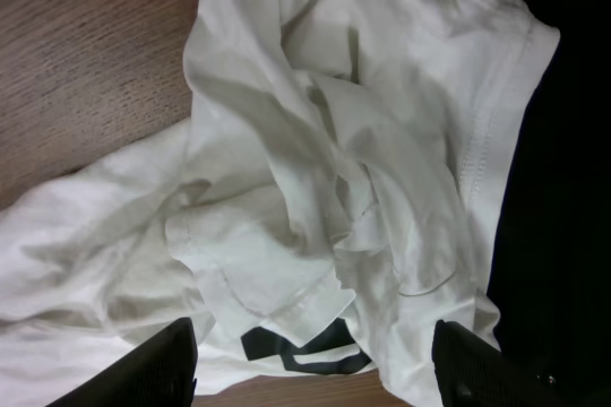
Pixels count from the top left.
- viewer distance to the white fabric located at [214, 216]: 16.8 centimeters
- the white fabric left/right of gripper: Left
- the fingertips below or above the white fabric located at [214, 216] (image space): Below
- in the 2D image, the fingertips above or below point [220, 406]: Above
